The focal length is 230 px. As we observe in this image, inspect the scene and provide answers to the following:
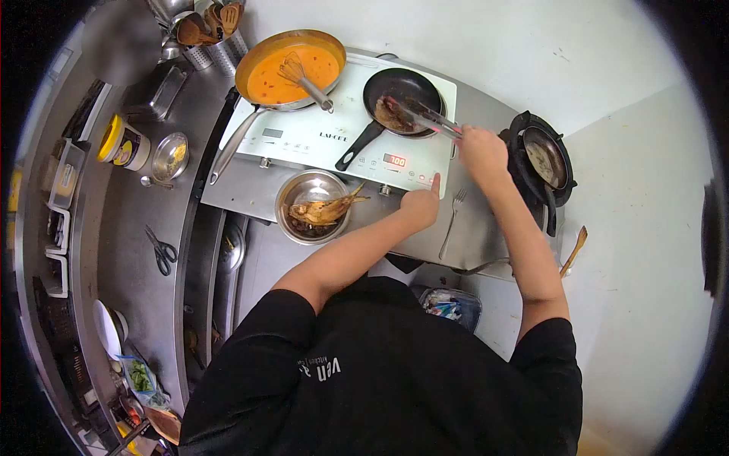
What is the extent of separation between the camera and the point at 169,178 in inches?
22.05

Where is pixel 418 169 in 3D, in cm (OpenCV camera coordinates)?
(13.3, -16.6, 53.5)

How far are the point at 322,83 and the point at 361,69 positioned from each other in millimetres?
138

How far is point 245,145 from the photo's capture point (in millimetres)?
491

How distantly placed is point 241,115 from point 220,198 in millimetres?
229

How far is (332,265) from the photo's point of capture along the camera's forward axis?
325 millimetres

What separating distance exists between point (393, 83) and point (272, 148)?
356mm

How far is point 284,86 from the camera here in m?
0.477

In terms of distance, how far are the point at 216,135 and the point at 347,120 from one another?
0.440 m

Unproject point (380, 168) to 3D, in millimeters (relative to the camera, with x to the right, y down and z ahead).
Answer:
(38, -162, 524)

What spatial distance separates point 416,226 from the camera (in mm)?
401

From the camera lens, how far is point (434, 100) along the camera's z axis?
538mm

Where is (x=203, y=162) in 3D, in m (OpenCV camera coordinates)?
(-0.505, -0.239, 0.582)

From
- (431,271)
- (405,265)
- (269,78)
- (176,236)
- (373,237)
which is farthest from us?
(431,271)

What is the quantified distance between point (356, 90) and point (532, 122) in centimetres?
51.3

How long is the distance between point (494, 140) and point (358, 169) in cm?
30.7

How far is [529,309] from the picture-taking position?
29.3cm

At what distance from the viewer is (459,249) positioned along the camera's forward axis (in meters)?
0.676

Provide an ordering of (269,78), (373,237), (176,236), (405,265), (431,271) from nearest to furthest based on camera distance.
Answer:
1. (373,237)
2. (269,78)
3. (176,236)
4. (405,265)
5. (431,271)

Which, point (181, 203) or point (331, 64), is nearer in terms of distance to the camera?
point (331, 64)

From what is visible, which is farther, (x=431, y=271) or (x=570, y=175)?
(x=431, y=271)

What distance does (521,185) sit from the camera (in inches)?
20.67

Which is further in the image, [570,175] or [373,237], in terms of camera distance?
[570,175]
